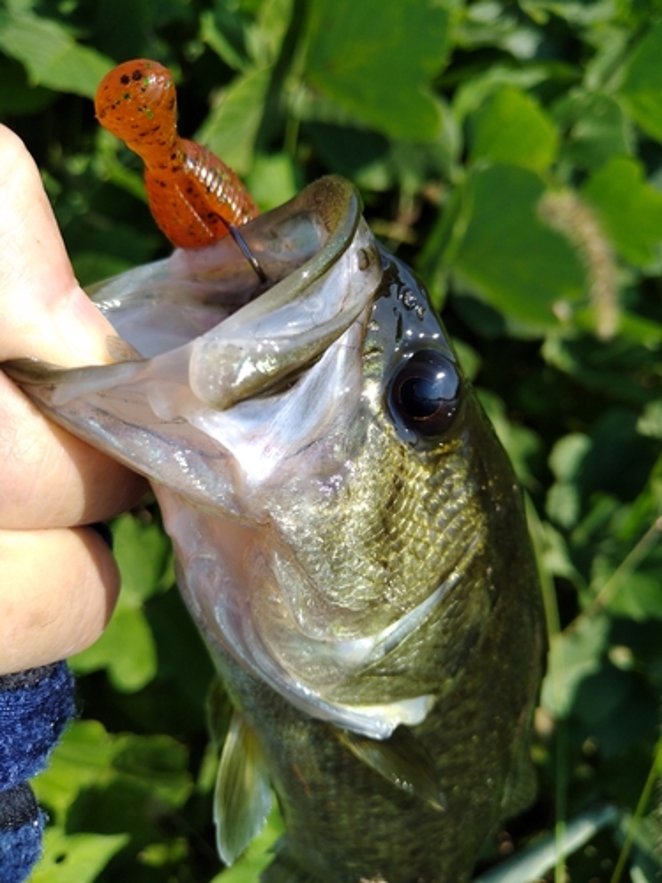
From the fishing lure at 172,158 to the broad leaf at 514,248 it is 201 mm.
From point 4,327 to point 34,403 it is 15 mm.
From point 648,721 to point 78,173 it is 256 mm.
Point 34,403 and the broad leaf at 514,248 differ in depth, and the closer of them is point 34,403.
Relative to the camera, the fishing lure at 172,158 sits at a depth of 228 mm.
